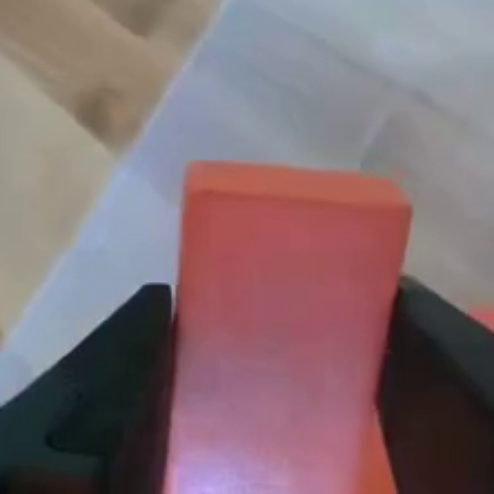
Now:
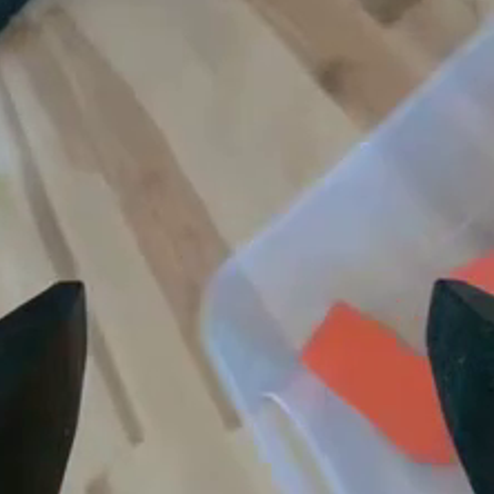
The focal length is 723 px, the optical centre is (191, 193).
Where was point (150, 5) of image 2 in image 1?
out of view
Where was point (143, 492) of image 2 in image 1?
out of view
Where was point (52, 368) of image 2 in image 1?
on the gripper
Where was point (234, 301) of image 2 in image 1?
out of view
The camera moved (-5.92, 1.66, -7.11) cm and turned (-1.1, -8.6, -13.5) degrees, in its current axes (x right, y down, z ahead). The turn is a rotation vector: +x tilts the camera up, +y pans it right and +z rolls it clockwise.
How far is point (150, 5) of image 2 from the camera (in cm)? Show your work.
Same point in image 1: out of view, so can't triangulate
Depth ≈ 49.5 cm
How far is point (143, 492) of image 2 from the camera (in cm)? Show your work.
Same point in image 1: out of view, so can't triangulate
Depth ≈ 34.8 cm
